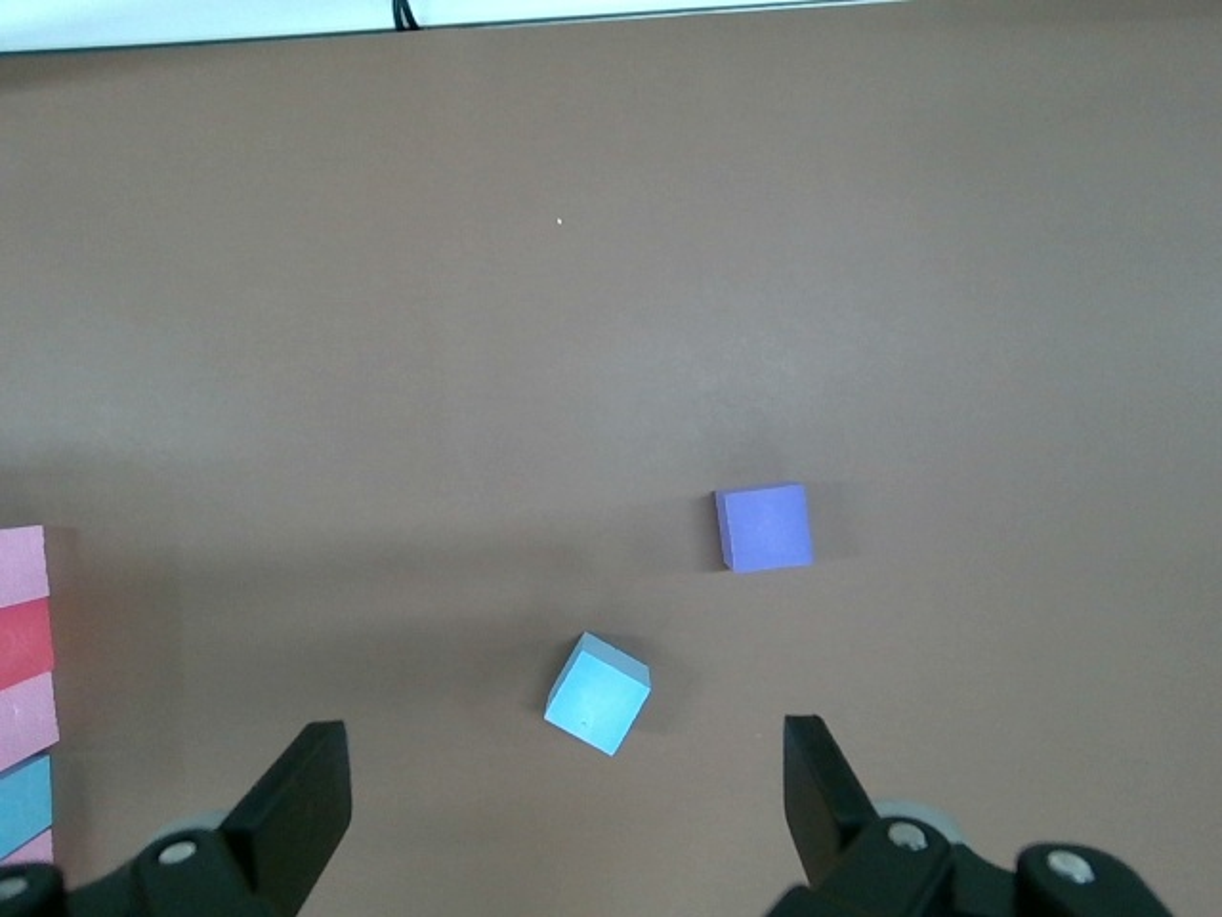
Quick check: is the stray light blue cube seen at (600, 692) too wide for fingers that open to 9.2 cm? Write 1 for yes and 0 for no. 0
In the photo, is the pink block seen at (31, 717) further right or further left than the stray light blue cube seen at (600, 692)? left
